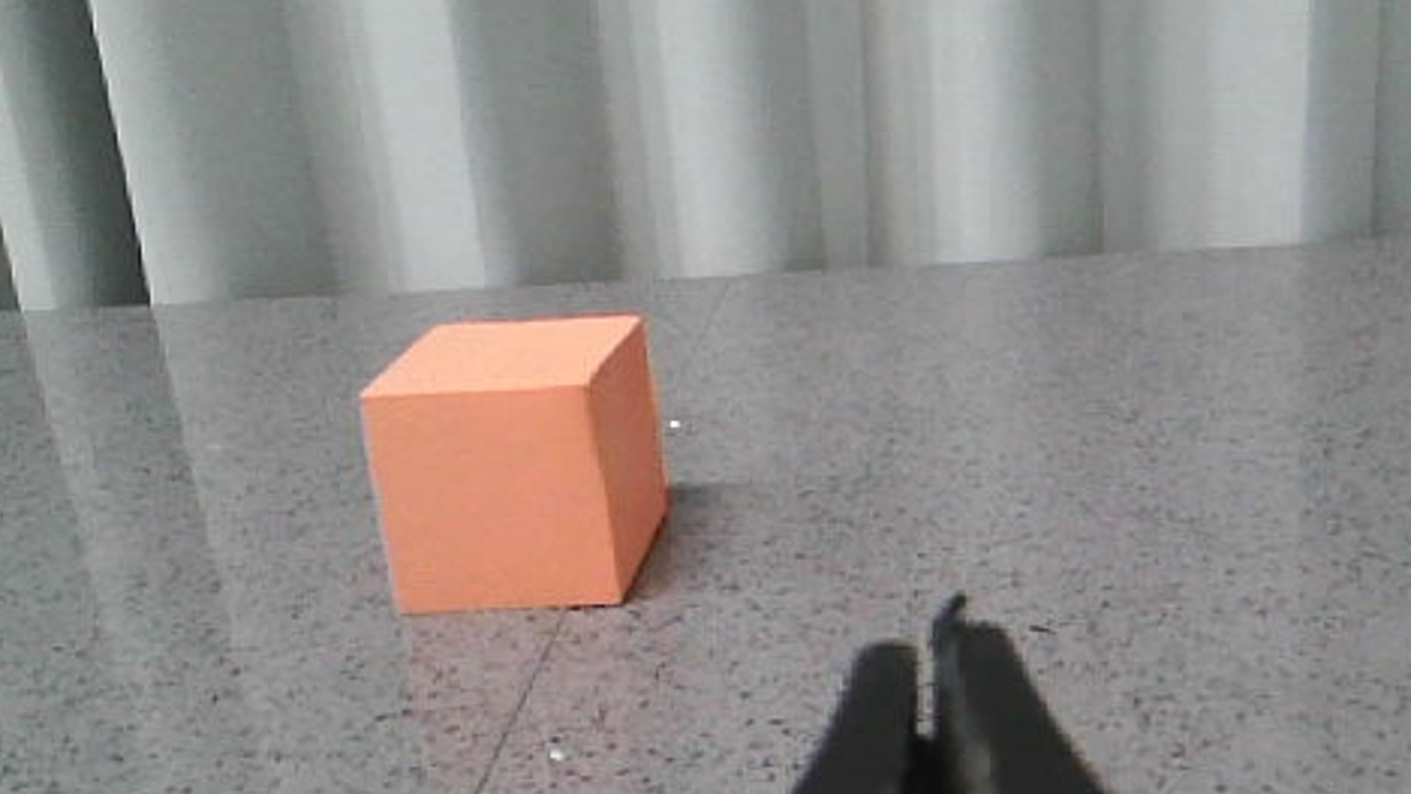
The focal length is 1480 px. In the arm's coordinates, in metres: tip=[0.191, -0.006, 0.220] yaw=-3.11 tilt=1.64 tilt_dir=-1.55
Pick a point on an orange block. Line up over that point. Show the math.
Orange block: at (506, 431)
Going straight down, the gripper lands: below the picture
Gap right in the picture ≈ -0.111 m
Gap up in the picture ≈ 0.255 m
Picture right, in the arm's axes = (cos(yaw), sin(yaw)) = (cos(-3.11), sin(-3.11)) = (-1.000, -0.032)
Picture up, in the arm's axes = (-sin(yaw), cos(yaw)) = (0.032, -1.000)
Move = gap right × picture right + gap up × picture up = -0.111 × (-1.000, -0.032) + 0.255 × (0.032, -1.000) = (0.119, -0.251) m
New position = tip + move = (0.191, -0.006) + (0.119, -0.251) = (0.310, -0.257) m
Distance to move = √(0.119² + (-0.251)²) = 0.278 m
Lined up to begin with (within 0.02 m)? 0.278 ≥ 0.02, so no
